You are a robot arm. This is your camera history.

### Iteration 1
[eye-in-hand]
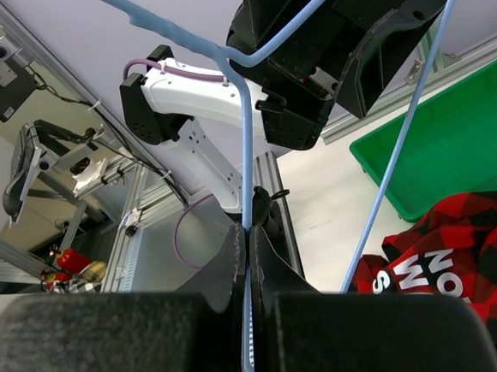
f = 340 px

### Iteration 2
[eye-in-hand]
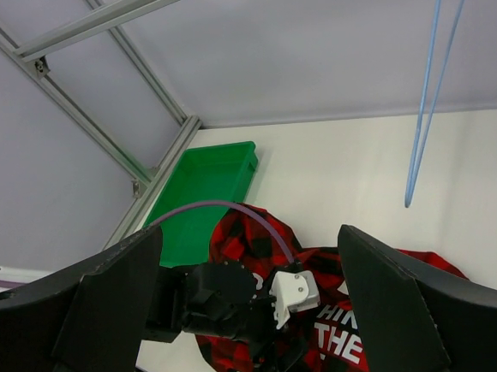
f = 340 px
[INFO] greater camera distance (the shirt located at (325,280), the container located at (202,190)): container
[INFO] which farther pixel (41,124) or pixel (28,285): pixel (41,124)
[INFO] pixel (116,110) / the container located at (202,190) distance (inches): 14
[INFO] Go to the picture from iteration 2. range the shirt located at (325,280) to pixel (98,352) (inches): 21
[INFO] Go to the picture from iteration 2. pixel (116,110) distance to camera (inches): 39
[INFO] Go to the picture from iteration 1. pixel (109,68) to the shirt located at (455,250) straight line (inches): 30
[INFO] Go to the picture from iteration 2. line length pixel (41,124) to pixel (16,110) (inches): 2
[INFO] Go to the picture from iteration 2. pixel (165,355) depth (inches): 26
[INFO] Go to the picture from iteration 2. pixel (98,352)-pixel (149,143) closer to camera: pixel (98,352)
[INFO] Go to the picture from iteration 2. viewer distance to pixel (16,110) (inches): 29
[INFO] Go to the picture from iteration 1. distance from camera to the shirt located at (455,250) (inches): 17
